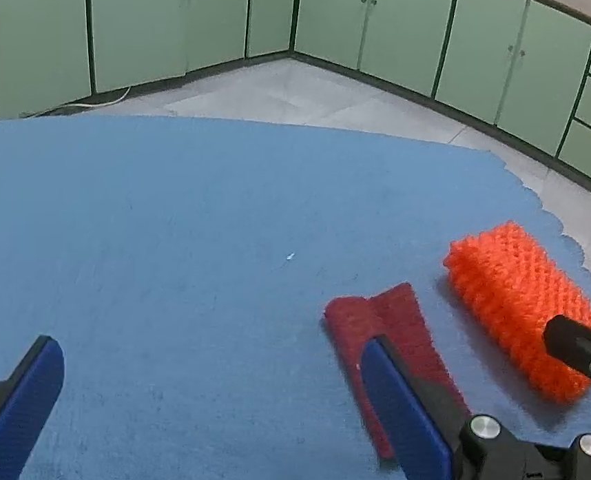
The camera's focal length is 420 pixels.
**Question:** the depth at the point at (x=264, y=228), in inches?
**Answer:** ~10.0in

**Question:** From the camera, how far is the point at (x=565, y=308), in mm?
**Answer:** ~190mm

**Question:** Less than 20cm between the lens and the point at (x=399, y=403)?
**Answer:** yes

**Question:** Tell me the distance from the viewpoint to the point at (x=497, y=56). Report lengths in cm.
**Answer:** ~174.3cm

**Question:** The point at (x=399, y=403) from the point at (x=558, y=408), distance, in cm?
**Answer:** ~15.3cm

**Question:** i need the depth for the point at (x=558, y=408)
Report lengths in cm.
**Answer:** ~17.9cm

